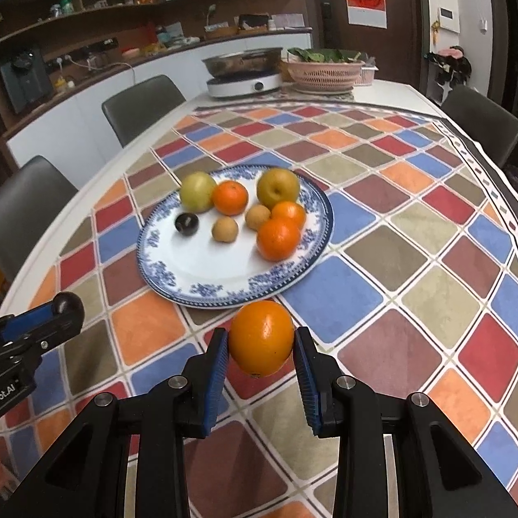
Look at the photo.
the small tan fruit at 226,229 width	2.6 cm.
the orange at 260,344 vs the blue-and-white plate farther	The blue-and-white plate.
